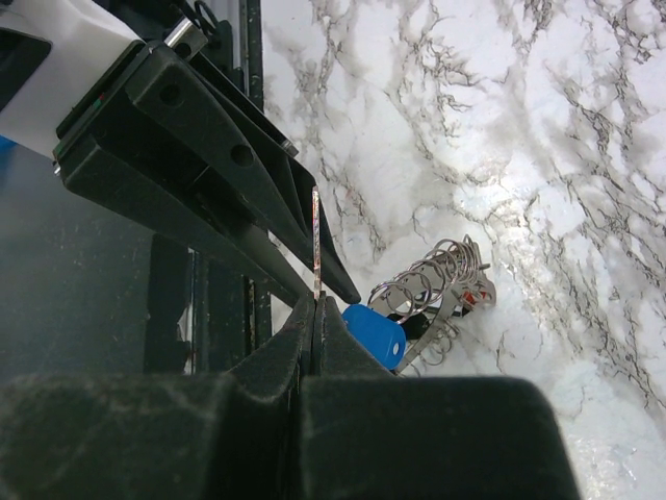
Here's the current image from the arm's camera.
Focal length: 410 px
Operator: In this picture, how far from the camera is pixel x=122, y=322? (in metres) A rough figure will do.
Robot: 0.45m
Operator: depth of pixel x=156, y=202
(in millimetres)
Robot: 159mm
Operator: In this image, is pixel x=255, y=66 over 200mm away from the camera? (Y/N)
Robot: Y
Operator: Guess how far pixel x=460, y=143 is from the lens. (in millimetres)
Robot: 366mm
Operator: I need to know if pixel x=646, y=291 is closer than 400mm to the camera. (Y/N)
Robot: Y
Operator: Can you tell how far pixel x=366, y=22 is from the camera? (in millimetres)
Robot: 458mm
